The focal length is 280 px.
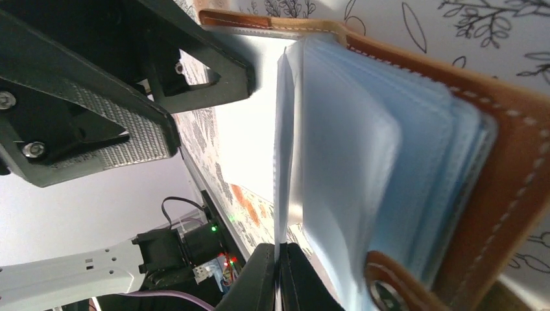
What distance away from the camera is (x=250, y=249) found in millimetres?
378

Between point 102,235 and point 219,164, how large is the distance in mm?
580

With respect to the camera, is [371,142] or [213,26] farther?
[213,26]

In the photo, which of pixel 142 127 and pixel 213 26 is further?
pixel 213 26

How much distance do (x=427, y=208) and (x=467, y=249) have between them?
0.044 feet

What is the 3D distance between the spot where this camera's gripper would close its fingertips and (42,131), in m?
0.10

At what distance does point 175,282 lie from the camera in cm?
43.4

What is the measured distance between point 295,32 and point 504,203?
8.3 cm

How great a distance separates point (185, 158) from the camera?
2.267 ft

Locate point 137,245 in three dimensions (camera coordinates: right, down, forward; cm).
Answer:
(-20.8, 13.2, 41.4)

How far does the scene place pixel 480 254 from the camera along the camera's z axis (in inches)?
2.64

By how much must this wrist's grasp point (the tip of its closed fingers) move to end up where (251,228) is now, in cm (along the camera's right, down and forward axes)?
(-3.0, 4.7, 22.3)

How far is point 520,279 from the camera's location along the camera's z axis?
6.9 centimetres

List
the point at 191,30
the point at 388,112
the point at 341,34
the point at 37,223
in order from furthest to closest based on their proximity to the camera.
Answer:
the point at 37,223
the point at 191,30
the point at 341,34
the point at 388,112

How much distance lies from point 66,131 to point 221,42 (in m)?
0.08

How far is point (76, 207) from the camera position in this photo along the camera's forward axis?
0.66 m

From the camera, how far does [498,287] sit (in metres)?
0.07

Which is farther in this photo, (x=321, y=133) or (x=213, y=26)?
(x=213, y=26)

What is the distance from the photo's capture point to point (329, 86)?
0.274 feet

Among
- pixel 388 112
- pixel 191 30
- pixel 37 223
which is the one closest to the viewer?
pixel 388 112

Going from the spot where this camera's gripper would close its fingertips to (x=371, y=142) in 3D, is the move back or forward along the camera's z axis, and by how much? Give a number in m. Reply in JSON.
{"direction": "back", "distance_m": 0.024}

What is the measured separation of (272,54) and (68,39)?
0.09 m

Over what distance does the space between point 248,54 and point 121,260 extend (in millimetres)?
387

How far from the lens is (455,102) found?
0.198ft

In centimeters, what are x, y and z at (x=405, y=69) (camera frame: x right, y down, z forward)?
(3.4, -2.4, 7.4)

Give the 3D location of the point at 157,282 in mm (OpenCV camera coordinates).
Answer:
(-177, 186, 413)

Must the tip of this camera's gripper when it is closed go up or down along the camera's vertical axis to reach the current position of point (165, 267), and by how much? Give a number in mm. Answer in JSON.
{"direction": "down", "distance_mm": 130}
